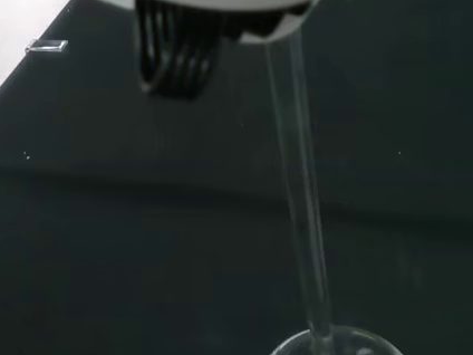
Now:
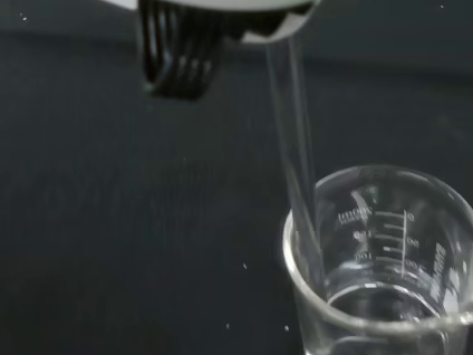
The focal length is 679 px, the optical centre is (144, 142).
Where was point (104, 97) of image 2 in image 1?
[100, 234]
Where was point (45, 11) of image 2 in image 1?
[46, 150]
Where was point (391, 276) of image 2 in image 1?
out of view
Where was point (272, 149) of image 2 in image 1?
[253, 286]
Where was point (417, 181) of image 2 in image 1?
[368, 339]
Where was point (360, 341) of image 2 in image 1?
out of view
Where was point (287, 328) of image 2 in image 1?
out of view
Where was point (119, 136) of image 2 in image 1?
[115, 273]
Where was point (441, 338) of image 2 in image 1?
out of view
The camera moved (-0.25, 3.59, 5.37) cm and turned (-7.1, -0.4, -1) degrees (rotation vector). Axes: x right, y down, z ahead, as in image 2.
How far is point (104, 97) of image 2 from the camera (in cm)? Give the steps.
In image 1: (100, 234)
Lens distortion: small
Without the rotation = (100, 234) rotated by (7.1, 0.4, 1) degrees = (104, 149)
Parallax in y = 149 - 97 = 52 px
Pixels from centre = 149 - 142 = 7 px
Depth = (focal length · move down - pixels from centre · move ahead) / parallax = (679 · 3.59 - 7 · 5.37) / 52 = (2437.61 - 37.59) / 52 = 2400.02 / 52 = 46.2 cm
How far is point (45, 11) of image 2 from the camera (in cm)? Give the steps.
In image 1: (46, 150)
Lens distortion: small
Without the rotation = (46, 150) rotated by (7.1, 0.4, 1) degrees = (51, 64)
Parallax in y = 64 - 11 = 53 px
Pixels from centre = 64 - 142 = -78 px
Depth = (focal length · move down - pixels from centre · move ahead) / parallax = (679 · 3.59 - (-78) · 5.37) / 53 = (2437.61 - (-418.86)) / 53 = 2856.47 / 53 = 53.9 cm
